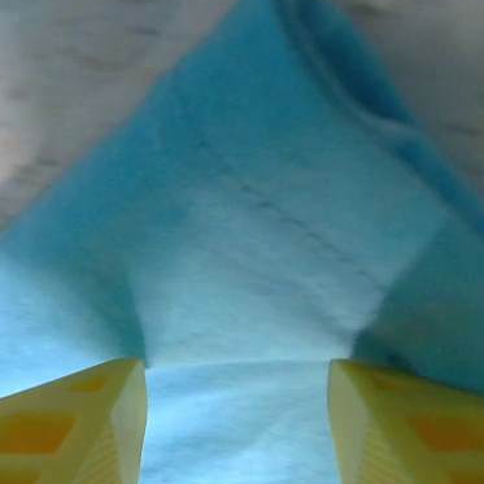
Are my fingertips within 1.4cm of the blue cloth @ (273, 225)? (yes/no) no
